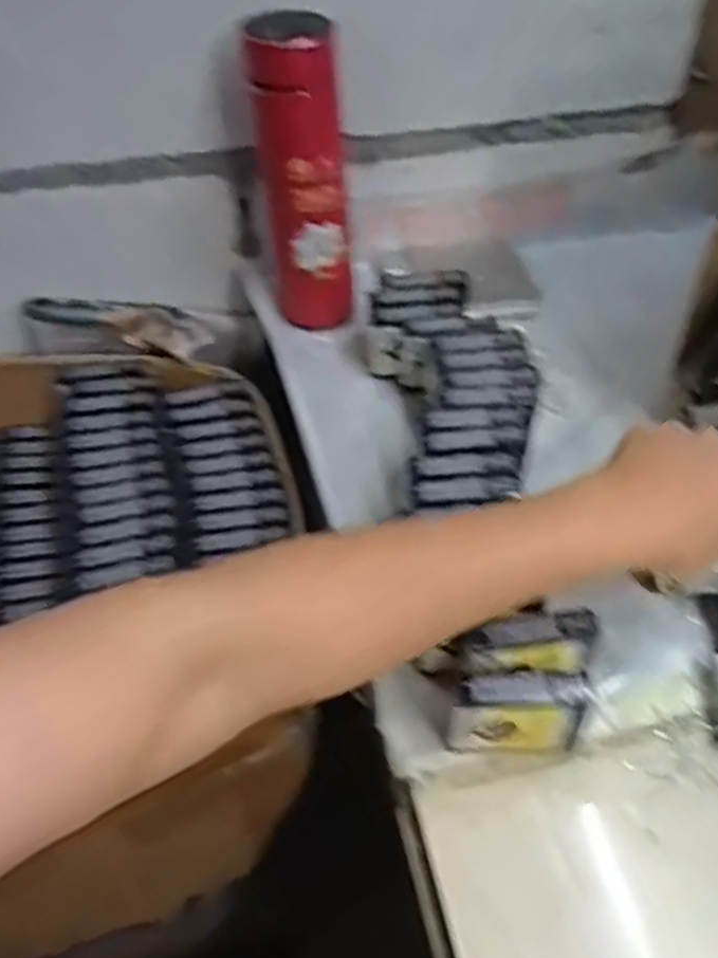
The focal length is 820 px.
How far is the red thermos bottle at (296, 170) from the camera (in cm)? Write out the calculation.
Endpoints: (284, 10), (324, 329)
Real size ≈ 24.8 cm
Size in the image = sqrt((324 - 284)^2 + (329 - 10)^2) = 321 px
Distance from the camera = focal length * real size / size in the image = 820 * 24.8 / 321 = 63.4 cm
